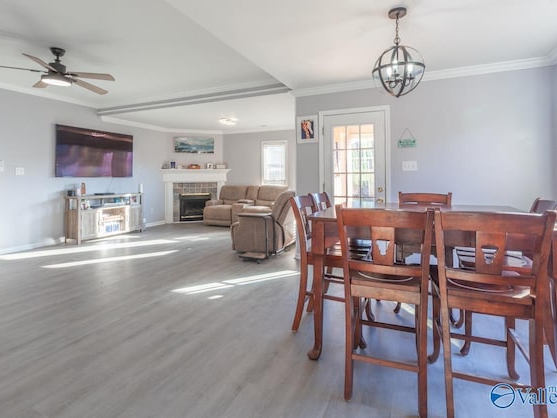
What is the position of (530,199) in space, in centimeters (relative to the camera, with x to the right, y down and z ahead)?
(275, -10, 366)

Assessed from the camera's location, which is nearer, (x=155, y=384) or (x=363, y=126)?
(x=155, y=384)

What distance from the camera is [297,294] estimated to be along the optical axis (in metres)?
3.11

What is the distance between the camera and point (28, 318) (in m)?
2.48

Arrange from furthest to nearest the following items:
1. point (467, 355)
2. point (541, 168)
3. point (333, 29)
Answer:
point (541, 168), point (333, 29), point (467, 355)

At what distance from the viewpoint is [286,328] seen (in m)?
2.40

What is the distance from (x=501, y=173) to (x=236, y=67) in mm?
3361

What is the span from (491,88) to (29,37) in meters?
4.96

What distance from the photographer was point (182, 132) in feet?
27.6

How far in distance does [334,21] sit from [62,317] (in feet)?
10.5

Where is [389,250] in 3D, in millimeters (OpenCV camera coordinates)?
(538, 202, 1604)

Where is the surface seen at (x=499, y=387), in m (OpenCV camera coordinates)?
(1.11, 0.90, 1.68)

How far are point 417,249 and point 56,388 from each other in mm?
2510

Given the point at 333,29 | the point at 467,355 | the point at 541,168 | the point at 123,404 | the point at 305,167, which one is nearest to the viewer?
the point at 123,404

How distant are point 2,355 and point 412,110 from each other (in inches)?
175

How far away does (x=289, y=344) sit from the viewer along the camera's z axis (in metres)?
2.16

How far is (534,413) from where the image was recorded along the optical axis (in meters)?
1.45

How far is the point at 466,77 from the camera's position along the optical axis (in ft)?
12.4

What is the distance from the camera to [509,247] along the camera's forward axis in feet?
5.39

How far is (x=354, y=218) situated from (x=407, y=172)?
2824mm

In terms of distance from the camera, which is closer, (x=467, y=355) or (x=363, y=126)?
(x=467, y=355)

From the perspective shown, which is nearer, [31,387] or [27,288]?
[31,387]

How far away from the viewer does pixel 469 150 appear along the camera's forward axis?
3816mm
